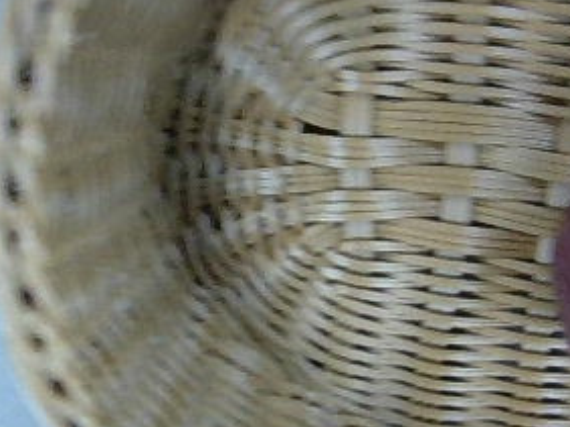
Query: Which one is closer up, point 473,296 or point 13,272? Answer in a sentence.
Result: In the comparison between point 473,296 and point 13,272, the closer to the camera is point 13,272.
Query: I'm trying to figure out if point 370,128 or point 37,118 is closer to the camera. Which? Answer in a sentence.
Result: Of point 370,128 and point 37,118, nearest the camera position is point 37,118.
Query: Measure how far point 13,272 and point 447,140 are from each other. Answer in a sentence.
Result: The segment joining point 13,272 and point 447,140 has a length of 128 millimetres.
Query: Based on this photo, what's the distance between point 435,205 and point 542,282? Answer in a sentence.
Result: Point 542,282 lies at a distance from point 435,205 of about 40 millimetres.
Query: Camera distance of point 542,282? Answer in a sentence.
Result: Along the camera's viewing axis, point 542,282 is 279 millimetres out.
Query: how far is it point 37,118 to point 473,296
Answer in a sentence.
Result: A string stretched from point 37,118 to point 473,296 would measure 140 millimetres.
